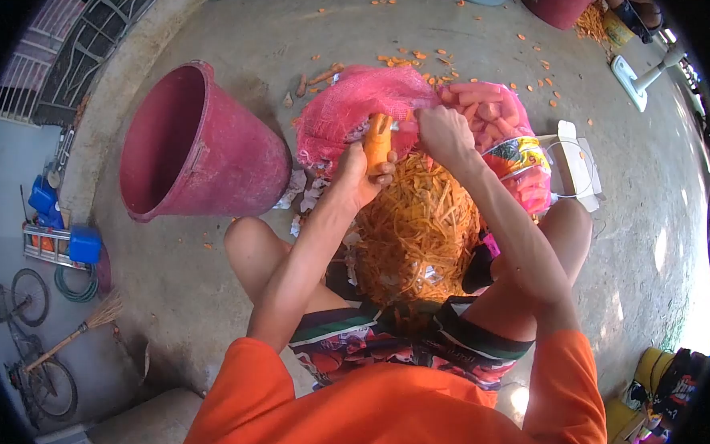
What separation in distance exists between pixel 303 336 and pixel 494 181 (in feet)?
1.303

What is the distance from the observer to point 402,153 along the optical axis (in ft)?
2.323

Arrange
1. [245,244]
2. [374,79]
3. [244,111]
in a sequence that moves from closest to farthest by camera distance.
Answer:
[245,244] → [244,111] → [374,79]

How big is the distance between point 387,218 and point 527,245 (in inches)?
16.11

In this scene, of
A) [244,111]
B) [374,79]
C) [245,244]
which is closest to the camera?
[245,244]

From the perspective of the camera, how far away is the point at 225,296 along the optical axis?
97.9cm

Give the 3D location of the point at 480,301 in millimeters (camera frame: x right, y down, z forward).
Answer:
(249, 156, 427)

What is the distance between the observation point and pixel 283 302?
324 millimetres

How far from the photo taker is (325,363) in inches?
15.43

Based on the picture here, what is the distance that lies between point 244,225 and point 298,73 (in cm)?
86.3

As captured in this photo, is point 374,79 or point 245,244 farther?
point 374,79

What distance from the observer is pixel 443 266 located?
65.2cm

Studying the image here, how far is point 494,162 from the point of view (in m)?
0.612

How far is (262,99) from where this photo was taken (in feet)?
3.297

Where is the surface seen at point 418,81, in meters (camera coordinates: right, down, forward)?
(0.222, -0.491, 0.742)

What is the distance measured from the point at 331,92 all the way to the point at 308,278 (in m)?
0.657

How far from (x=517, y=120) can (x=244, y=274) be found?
80.0 cm

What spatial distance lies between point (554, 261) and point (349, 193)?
12.10 inches

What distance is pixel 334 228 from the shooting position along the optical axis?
34.8 centimetres

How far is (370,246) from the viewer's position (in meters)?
0.719

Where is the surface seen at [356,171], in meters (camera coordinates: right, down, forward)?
(0.002, -0.071, 0.343)
